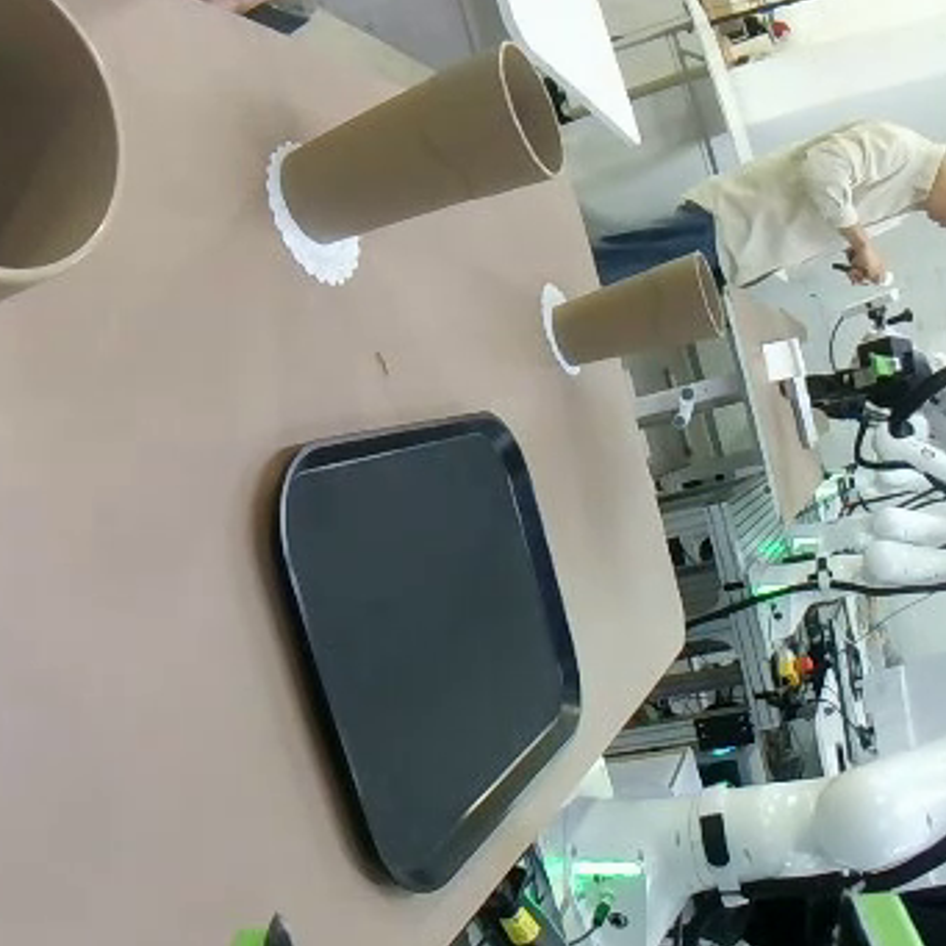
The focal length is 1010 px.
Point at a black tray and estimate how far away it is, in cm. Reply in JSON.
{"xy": [423, 595], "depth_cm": 63.6}
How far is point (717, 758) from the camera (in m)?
2.801
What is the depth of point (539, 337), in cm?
92.4
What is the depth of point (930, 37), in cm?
359.5
